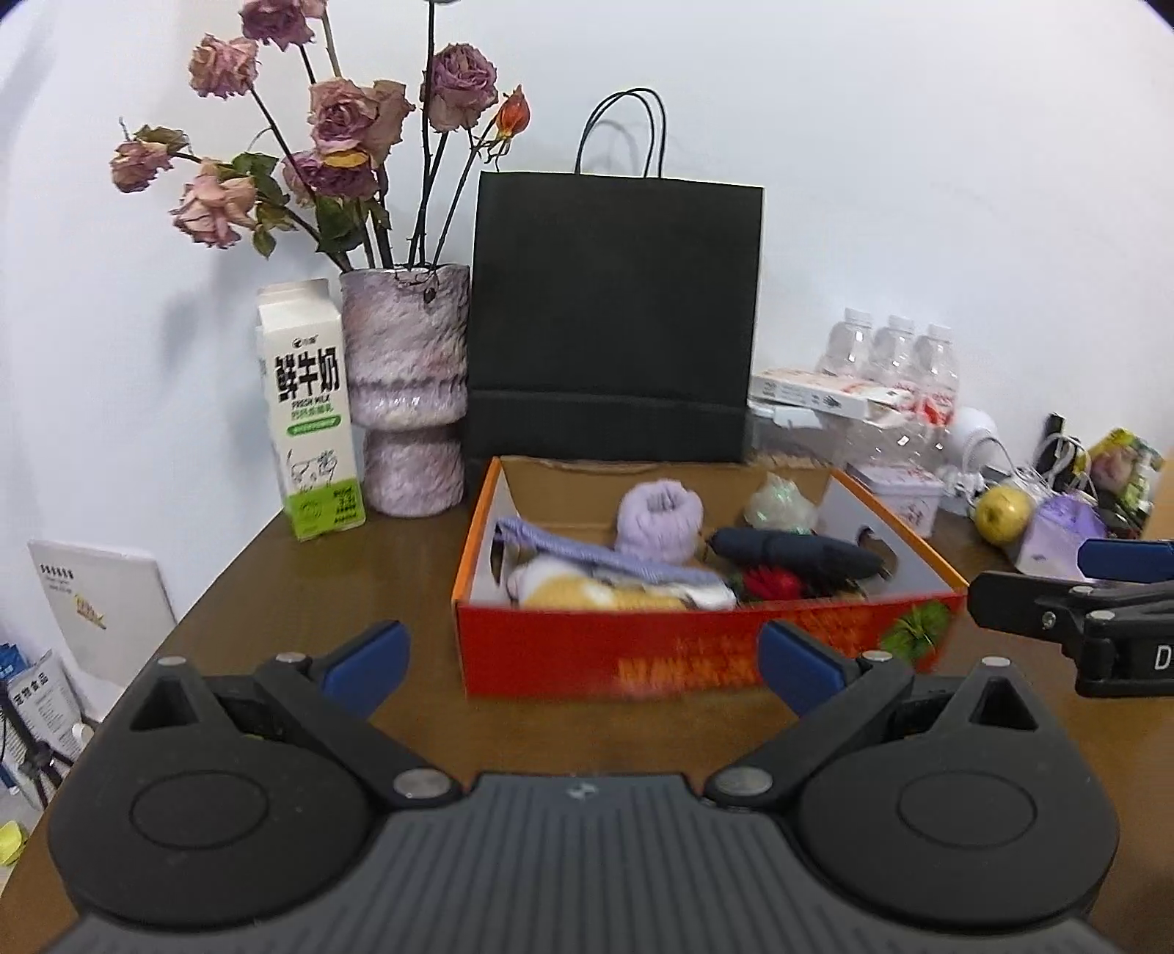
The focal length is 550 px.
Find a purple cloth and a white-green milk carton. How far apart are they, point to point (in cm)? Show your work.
Purple cloth: at (515, 531), depth: about 39.1 cm
White-green milk carton: at (299, 336), depth: about 41.0 cm
Difference across the image: about 25.1 cm
Depth difference = 41.0 - 39.1 = 1.9 cm
Straight-line distance = sqrt(difference across the image^2 + depth difference^2) = sqrt(25.1^2 + 1.9^2) = 25.2 cm
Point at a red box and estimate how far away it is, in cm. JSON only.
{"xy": [515, 650], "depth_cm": 28.7}
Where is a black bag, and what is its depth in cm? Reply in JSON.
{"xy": [617, 293], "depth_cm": 45.5}
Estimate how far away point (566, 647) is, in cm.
28.7
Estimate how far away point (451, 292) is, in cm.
45.9
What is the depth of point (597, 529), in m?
0.512
